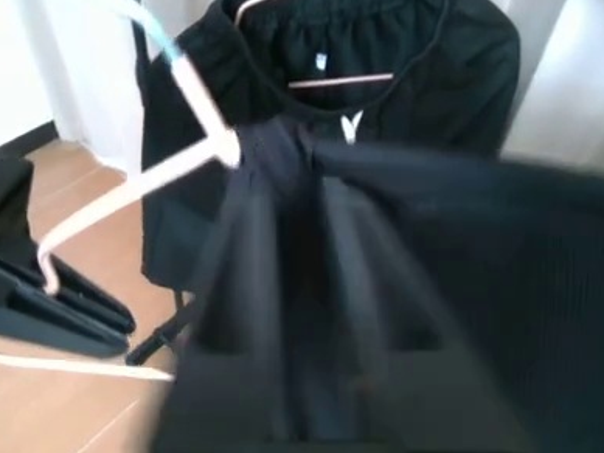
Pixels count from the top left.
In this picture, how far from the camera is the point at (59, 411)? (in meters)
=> That's 1.169 m.
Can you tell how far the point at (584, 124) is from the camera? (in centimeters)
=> Close to 60.3 cm.
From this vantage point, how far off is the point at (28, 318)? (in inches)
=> It's roughly 8.8 in from the lens.
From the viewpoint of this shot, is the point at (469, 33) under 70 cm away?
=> yes
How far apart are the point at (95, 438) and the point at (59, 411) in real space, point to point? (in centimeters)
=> 11.6 cm
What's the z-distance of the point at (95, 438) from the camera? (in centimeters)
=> Roughly 114.3 cm.
